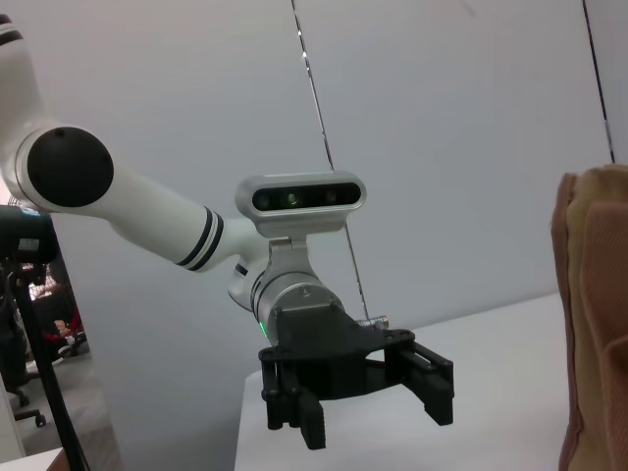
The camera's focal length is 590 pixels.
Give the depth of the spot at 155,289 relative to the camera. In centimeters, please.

Looks like 84.3 cm.

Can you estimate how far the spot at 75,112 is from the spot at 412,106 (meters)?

roughly 0.463 m

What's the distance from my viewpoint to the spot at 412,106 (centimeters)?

84.6 cm or so.

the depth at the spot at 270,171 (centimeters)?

Roughly 83.9 cm from the viewpoint.

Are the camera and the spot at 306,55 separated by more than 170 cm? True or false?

false

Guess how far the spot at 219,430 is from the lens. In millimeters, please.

It's 876 mm away.

